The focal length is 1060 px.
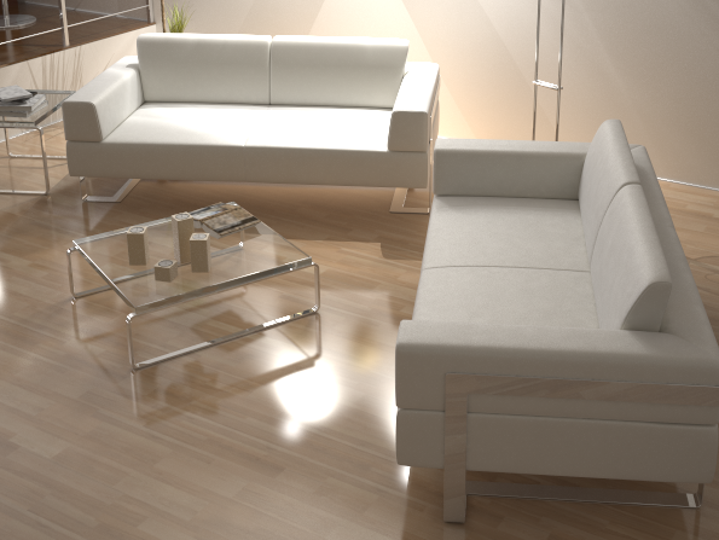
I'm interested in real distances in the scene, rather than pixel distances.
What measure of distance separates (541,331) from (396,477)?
72cm

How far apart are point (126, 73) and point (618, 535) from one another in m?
3.56

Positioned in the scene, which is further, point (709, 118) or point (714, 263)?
point (709, 118)

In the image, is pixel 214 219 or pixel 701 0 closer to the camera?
pixel 214 219

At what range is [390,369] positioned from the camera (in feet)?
13.0

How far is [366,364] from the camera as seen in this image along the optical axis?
157 inches

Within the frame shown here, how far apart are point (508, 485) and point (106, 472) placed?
4.09 ft

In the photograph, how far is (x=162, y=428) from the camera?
366 cm

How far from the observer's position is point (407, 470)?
3.42 meters

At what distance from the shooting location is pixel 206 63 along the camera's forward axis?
18.2 feet

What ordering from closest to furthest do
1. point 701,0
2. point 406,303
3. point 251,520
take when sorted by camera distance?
point 251,520, point 406,303, point 701,0

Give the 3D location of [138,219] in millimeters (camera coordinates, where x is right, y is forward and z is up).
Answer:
(-1081, 5236, 253)

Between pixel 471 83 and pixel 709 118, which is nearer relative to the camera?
pixel 709 118

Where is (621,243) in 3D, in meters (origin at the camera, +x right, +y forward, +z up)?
(0.82, 3.29, 0.08)

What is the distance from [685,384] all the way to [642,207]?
71cm

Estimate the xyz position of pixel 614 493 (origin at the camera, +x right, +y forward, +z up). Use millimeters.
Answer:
(772, 3290, -669)

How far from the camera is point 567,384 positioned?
9.64ft

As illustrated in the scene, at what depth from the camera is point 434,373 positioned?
2.98 m

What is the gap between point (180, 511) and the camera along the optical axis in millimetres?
3279

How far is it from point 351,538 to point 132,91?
312 cm

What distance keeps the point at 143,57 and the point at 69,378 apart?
7.34 ft

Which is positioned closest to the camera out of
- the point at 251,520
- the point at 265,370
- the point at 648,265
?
the point at 648,265

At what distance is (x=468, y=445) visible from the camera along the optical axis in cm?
307
